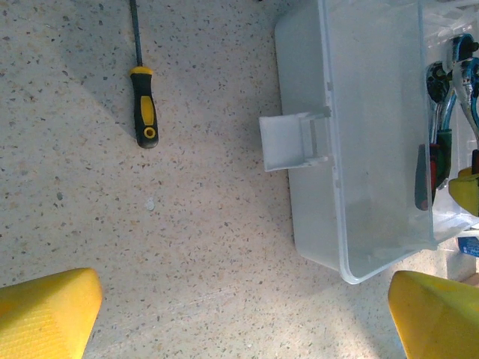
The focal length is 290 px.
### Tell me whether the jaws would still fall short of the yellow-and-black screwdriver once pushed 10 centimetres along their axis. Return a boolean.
True

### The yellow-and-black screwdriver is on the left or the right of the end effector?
Left.

